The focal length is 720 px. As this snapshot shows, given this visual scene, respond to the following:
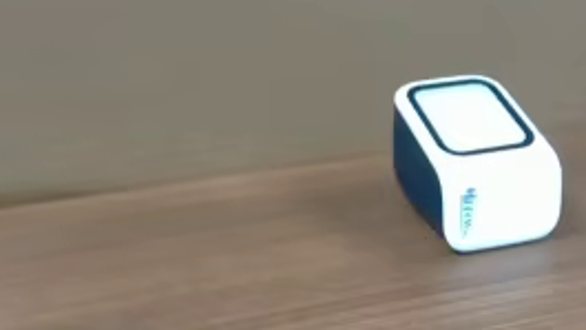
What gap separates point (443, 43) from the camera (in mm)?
648

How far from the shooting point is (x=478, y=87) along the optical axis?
53.6 centimetres

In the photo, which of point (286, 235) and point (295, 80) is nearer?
point (286, 235)

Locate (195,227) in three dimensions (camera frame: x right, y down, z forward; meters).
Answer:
(-0.074, 0.048, 0.542)

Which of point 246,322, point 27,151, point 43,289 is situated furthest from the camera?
point 27,151

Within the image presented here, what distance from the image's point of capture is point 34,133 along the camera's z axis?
1.920ft

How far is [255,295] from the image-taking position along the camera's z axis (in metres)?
0.449

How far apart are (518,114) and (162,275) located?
10.64 inches

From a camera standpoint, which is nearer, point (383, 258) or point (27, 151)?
point (383, 258)

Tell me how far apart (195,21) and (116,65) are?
0.072 meters

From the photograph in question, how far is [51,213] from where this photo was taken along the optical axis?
0.577 m

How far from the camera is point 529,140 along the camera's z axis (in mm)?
492

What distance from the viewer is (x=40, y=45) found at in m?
0.559

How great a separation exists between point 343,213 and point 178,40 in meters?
0.192

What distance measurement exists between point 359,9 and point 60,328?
0.354 meters

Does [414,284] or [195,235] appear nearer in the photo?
[414,284]

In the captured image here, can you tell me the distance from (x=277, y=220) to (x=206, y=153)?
0.388 feet

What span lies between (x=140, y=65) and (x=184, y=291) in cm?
21.1

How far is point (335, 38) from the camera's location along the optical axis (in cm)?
62.1

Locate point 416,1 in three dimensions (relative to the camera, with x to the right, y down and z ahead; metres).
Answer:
(0.103, -0.135, 0.626)

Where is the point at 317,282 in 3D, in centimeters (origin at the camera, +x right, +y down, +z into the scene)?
(1.5, 7.6, 46.2)

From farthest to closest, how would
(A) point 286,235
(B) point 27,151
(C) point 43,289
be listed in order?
(B) point 27,151 → (A) point 286,235 → (C) point 43,289

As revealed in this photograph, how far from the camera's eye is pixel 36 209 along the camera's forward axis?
0.588 meters
